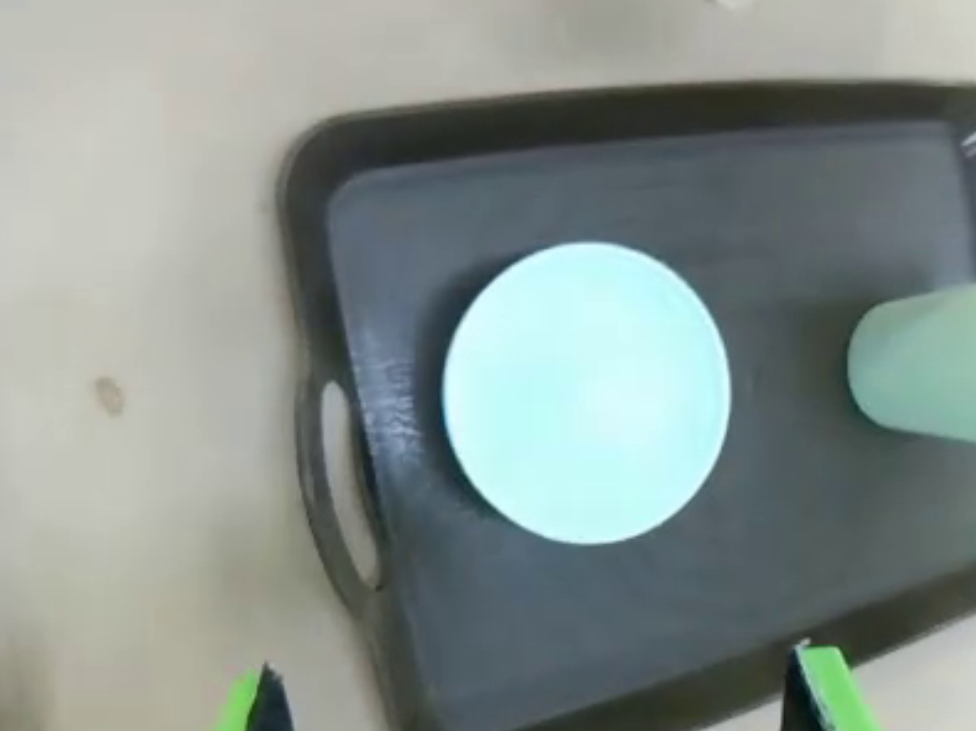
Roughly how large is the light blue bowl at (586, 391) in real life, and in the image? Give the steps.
Actual size ≈ 11.4 cm
Edge pixels: (585, 243), (585, 544)
Size in pixels = 544 - 243 = 301 px
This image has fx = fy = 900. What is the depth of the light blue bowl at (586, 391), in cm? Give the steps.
Depth = focal length * actual size / size in pixels = 900 * 11.4 / 301 = 34.1 cm
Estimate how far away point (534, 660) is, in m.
0.388
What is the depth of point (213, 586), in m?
0.341
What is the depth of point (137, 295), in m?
0.326
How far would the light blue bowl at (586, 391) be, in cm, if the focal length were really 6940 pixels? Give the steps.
Depth = focal length * actual size / size in pixels = 6940 * 11.4 / 301 = 262.8 cm
